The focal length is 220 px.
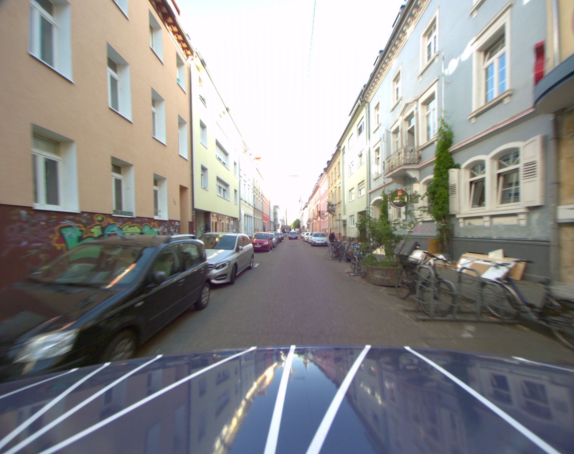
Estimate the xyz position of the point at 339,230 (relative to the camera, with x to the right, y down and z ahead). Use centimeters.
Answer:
(707, 56, 2955)

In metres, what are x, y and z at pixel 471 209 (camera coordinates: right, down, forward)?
(6.57, -0.62, 7.74)

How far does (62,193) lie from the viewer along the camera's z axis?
19.0 feet

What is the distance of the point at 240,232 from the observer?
2537 centimetres

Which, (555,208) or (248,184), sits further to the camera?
(248,184)

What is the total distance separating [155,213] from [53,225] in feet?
14.9

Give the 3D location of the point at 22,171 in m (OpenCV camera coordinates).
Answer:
(-5.40, -1.12, 4.74)

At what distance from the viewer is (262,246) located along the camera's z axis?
54.6ft

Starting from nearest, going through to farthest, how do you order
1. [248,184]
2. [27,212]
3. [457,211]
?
[27,212] < [457,211] < [248,184]

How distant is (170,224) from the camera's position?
10114 mm

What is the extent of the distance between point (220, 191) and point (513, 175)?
17.3 meters

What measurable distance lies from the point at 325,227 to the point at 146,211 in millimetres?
35732

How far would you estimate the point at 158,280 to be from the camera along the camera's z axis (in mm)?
3625

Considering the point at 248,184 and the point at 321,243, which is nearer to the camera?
the point at 321,243

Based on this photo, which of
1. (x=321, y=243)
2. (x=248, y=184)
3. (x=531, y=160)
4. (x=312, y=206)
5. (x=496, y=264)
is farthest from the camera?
(x=312, y=206)

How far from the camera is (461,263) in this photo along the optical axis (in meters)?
7.57

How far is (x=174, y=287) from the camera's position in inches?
138

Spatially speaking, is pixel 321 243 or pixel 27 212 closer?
pixel 27 212

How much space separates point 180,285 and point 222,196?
15.8m

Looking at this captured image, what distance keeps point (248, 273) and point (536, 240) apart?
8.91 m

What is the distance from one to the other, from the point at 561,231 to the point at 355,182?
57.2 ft

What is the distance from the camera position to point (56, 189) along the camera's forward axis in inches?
226

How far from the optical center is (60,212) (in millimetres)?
5779
